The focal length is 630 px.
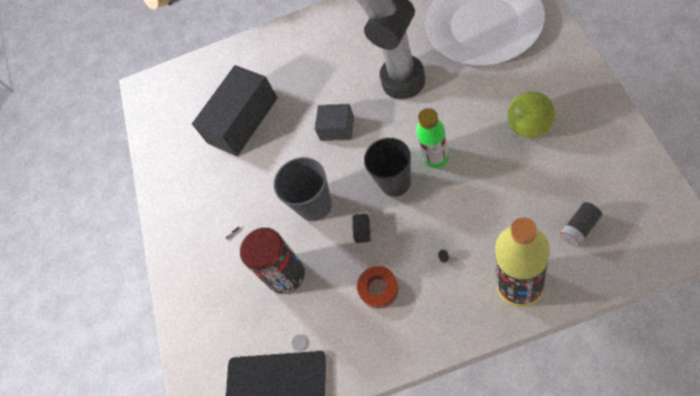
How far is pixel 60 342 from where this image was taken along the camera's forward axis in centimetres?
199.5

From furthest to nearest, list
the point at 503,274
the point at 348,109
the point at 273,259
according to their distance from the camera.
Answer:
1. the point at 348,109
2. the point at 273,259
3. the point at 503,274

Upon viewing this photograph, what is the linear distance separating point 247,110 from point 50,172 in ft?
4.96

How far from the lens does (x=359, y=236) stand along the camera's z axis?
38.85 inches

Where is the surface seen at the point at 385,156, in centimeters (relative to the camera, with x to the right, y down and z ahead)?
(5.8, -6.7, 101.9)

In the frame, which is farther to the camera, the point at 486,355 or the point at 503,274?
the point at 486,355

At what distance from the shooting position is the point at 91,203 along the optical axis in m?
2.21

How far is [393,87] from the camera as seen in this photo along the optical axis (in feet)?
3.57

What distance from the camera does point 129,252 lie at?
2087mm

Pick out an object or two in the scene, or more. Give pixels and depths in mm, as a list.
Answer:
- plate [485,19]: 1147 mm
- block [334,122]: 1072 mm
- can [272,260]: 892 mm
- plug [361,227]: 992 mm

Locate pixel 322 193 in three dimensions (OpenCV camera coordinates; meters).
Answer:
(-0.042, -0.007, 0.969)

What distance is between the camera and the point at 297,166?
39.83 inches

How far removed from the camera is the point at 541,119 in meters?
0.97

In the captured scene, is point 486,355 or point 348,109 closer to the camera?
point 486,355

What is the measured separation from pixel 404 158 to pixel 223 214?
0.33 metres

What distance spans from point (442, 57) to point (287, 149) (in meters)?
0.33

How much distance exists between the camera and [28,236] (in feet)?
7.23

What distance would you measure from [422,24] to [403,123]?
22.1 cm
